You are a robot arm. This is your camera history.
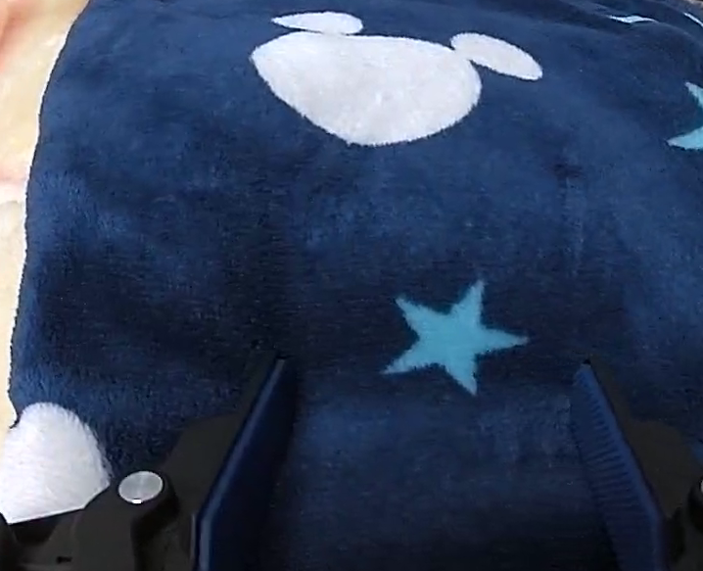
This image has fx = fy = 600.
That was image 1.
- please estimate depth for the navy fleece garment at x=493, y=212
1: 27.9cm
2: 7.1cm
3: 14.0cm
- 3
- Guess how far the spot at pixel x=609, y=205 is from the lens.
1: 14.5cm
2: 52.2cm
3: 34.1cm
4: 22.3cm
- 1
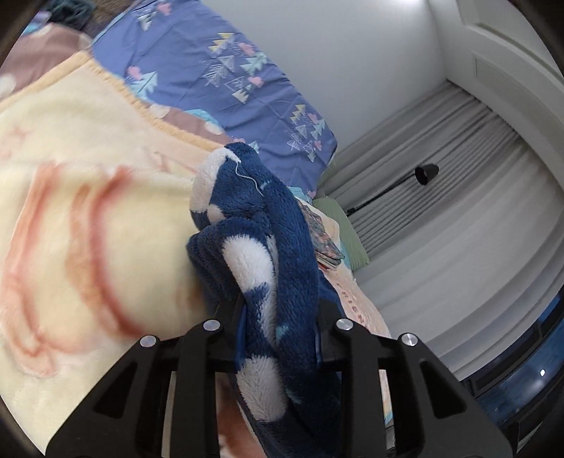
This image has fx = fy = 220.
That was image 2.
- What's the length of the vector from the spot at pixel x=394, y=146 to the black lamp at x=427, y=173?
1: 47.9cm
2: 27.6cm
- 1
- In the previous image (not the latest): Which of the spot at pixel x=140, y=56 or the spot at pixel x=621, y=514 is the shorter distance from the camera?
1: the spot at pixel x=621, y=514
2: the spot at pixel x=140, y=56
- 1
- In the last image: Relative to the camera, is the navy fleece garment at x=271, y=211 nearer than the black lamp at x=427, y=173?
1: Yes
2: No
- 1
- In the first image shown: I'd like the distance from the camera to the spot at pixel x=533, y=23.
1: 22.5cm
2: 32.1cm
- 1
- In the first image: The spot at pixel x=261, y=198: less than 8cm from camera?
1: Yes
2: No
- 2
